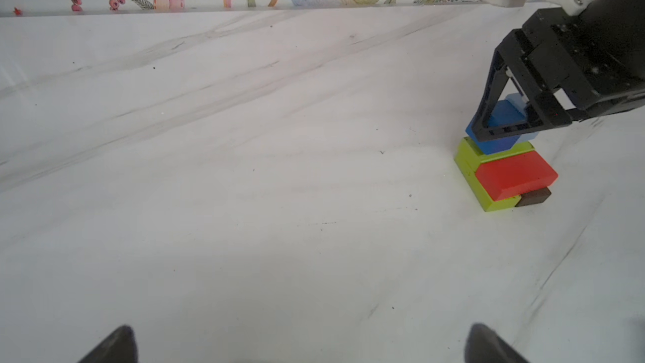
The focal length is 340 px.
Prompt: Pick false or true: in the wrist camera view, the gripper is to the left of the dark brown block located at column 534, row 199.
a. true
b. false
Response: a

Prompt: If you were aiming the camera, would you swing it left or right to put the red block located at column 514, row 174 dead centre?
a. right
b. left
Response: a

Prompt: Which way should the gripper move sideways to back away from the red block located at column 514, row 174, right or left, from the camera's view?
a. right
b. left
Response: b

